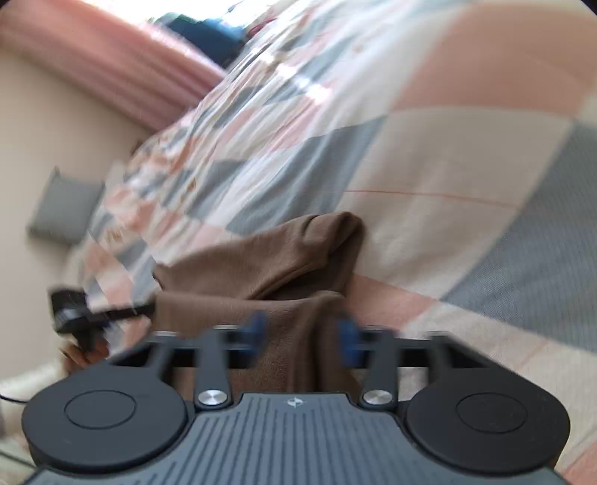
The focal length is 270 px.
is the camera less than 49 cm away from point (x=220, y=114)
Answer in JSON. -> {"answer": false}
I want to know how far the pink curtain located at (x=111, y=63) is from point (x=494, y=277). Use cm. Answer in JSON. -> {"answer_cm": 213.4}
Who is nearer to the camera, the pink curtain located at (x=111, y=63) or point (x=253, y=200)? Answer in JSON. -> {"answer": "point (x=253, y=200)"}
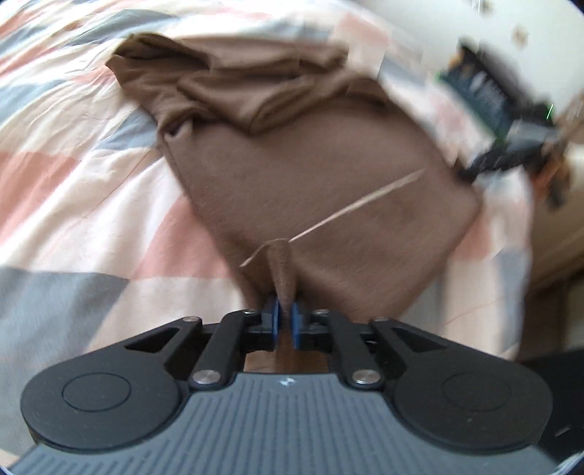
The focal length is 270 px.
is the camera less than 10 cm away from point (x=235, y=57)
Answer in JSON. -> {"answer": false}
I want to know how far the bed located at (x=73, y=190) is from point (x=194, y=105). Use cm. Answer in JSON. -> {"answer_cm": 12.6}
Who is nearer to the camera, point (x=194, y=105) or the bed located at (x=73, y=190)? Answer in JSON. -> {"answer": "bed located at (x=73, y=190)"}
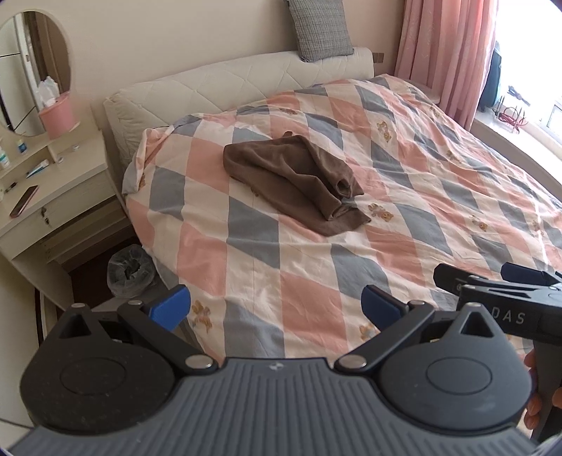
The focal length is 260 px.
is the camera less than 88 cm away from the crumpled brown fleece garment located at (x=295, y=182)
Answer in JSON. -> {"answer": true}
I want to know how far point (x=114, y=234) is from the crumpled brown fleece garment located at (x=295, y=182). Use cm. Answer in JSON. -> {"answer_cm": 116.7}
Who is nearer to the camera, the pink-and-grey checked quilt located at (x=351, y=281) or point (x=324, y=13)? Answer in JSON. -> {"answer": "pink-and-grey checked quilt located at (x=351, y=281)"}
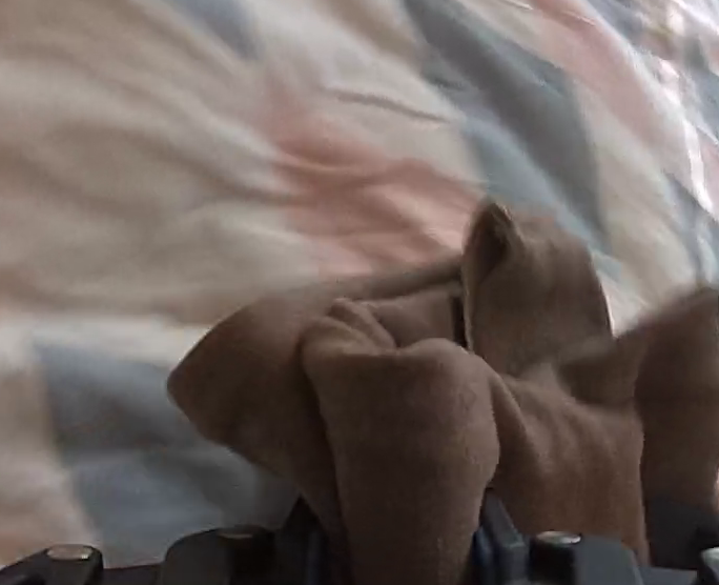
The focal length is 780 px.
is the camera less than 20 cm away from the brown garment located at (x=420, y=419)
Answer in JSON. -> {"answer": true}
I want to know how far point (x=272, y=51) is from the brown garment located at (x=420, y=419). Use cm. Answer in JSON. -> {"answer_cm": 20.9}
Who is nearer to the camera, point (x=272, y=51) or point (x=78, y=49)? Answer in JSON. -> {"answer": "point (x=78, y=49)"}
